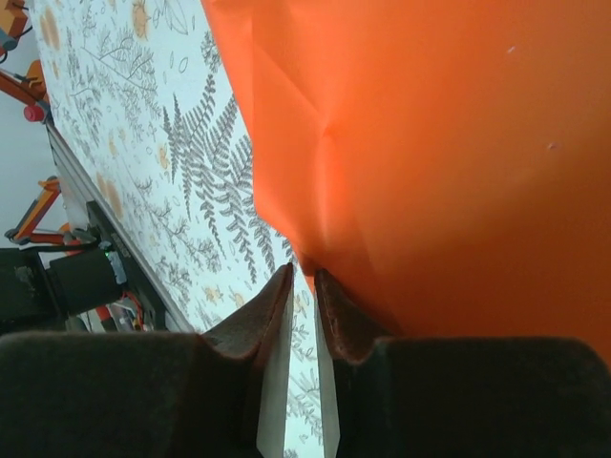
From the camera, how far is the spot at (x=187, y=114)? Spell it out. twenty centimetres
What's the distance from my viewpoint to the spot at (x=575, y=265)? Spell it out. eight centimetres
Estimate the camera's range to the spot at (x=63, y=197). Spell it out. sixty-four centimetres
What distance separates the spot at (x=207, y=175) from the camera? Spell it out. twenty-one centimetres
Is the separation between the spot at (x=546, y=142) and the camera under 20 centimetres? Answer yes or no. yes
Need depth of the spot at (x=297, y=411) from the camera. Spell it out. twenty-one centimetres
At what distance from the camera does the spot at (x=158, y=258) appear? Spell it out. thirty-two centimetres
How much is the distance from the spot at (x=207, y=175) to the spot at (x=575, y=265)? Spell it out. seventeen centimetres
